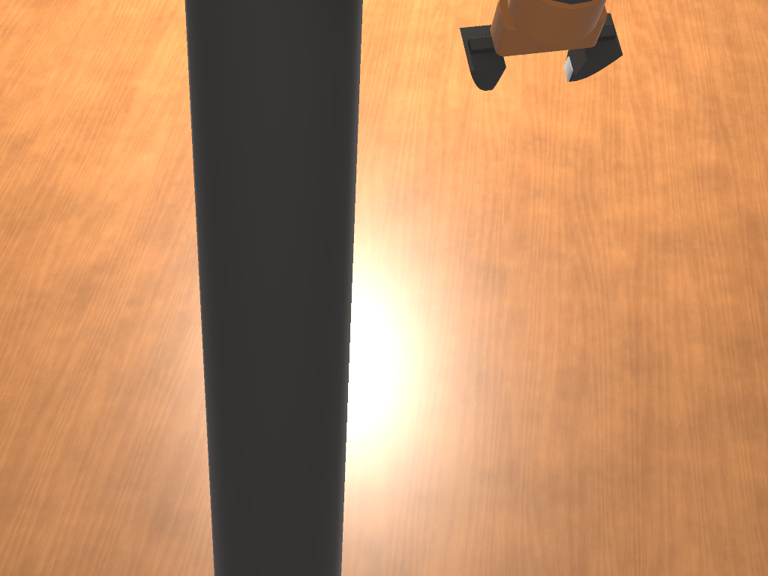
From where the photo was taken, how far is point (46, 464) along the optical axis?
1.086m

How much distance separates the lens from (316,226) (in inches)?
17.91

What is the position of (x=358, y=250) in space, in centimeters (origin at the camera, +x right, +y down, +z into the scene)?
(-2.7, -3.9, 129.3)

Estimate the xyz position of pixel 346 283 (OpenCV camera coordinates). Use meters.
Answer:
(-0.015, -0.002, 0.490)

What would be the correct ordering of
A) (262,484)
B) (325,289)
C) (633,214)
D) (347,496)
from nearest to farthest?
(325,289), (262,484), (347,496), (633,214)

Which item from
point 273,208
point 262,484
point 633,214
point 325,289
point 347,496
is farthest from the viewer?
point 633,214

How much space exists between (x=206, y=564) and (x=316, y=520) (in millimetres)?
493

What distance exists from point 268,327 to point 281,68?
11.0 centimetres

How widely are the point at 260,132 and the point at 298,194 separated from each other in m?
0.029

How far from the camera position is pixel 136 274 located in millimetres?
1266

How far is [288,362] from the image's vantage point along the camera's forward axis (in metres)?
0.487

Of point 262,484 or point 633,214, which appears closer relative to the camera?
point 262,484

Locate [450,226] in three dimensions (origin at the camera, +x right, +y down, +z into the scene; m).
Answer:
(0.071, -0.065, 1.322)

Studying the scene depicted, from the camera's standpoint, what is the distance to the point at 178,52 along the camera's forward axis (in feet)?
5.163

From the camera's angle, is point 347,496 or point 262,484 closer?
point 262,484

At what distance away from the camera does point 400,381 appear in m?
1.158

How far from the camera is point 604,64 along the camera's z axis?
35.94 inches

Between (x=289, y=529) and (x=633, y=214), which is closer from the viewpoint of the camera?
(x=289, y=529)

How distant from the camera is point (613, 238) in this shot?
130.7 cm

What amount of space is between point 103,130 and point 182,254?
251 mm

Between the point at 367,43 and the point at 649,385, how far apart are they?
654 millimetres

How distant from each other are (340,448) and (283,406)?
5.1cm

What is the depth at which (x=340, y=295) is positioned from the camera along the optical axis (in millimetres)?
485
